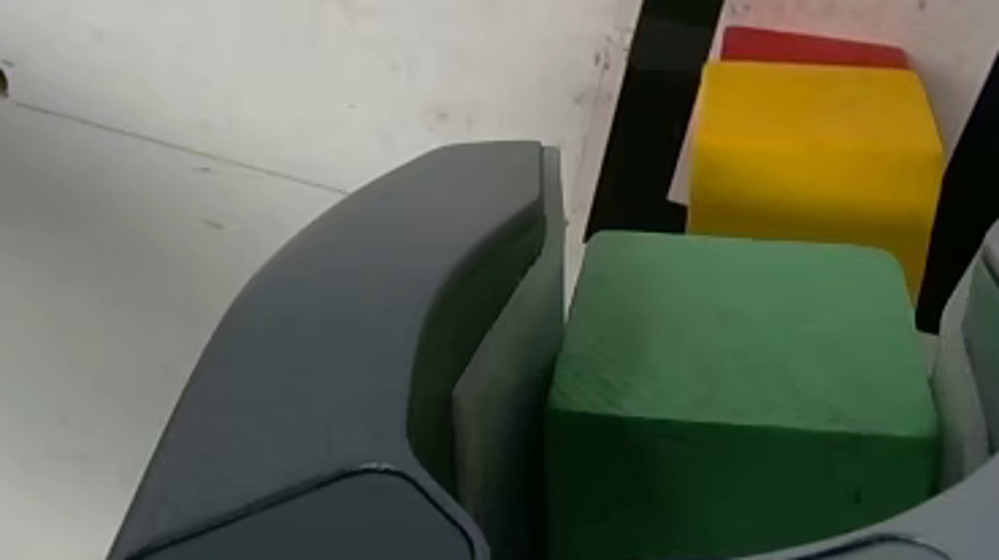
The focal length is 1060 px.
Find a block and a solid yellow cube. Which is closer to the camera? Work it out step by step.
Block: at (743, 41), depth ≈ 23.8 cm
Solid yellow cube: at (810, 152), depth ≈ 17.8 cm
Depths: 17.8 < 23.8
Closer to the camera: solid yellow cube
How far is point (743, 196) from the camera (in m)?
0.182
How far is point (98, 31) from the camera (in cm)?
27.0
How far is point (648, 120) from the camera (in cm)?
25.6
